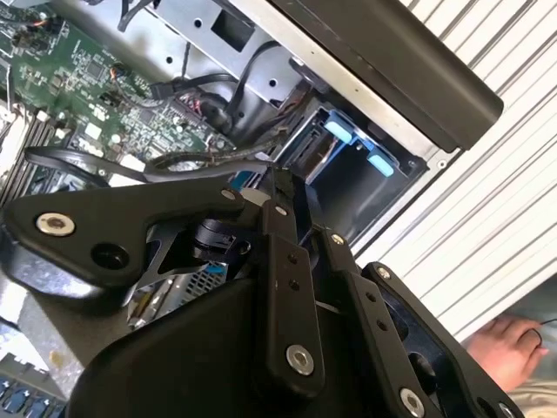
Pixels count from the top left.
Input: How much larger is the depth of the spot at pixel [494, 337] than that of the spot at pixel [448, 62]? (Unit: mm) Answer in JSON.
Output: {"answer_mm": 416}
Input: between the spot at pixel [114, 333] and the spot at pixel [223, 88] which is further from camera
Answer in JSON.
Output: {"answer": "spot at pixel [223, 88]"}
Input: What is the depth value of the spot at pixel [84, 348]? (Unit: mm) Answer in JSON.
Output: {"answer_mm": 60}
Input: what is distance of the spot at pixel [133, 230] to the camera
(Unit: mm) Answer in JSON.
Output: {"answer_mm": 76}
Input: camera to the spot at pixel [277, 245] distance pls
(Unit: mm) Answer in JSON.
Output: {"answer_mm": 94}
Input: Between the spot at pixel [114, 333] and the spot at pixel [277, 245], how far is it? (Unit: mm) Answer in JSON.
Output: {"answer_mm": 45}
